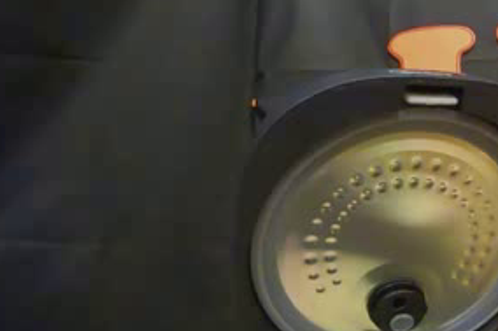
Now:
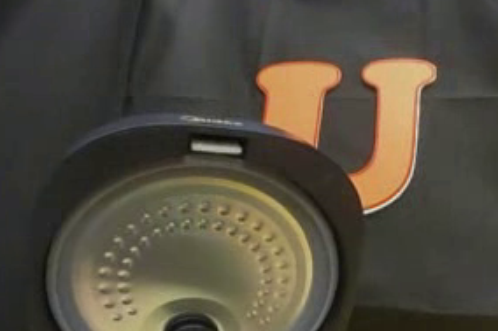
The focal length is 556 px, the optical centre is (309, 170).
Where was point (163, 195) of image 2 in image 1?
[375, 154]
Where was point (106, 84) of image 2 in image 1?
[234, 66]
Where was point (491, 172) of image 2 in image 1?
out of view
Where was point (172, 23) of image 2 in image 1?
[295, 0]
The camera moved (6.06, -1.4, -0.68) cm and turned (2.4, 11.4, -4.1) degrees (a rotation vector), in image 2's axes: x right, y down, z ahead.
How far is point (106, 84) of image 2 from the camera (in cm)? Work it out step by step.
Match in image 1: (234, 66)
Lens distortion: too large to triangulate
Depth by eye ≈ 101.3 cm
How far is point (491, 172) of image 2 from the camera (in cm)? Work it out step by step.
Match in image 1: out of view, so can't triangulate
Depth by eye ≈ 77.9 cm
